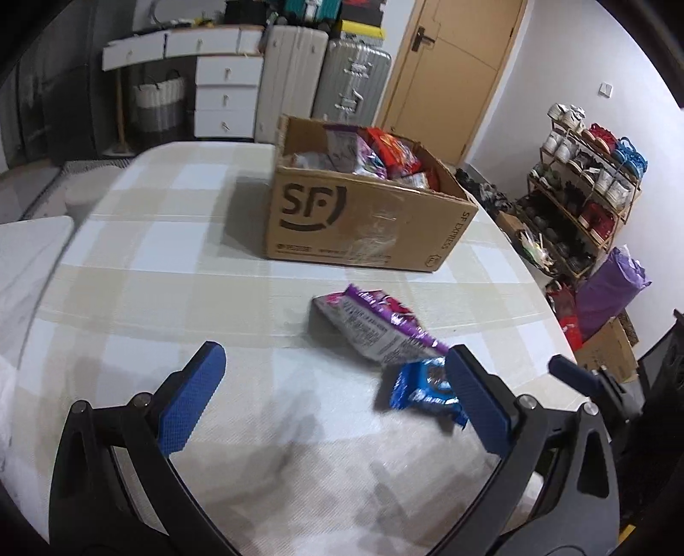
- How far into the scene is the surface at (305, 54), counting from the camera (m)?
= 1.230
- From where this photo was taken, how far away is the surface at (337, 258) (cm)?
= 29.2
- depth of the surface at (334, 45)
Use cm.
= 120.7
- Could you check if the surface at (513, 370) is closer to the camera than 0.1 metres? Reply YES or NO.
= NO
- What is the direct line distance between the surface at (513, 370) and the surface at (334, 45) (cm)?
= 180.5
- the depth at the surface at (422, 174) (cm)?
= 31.4
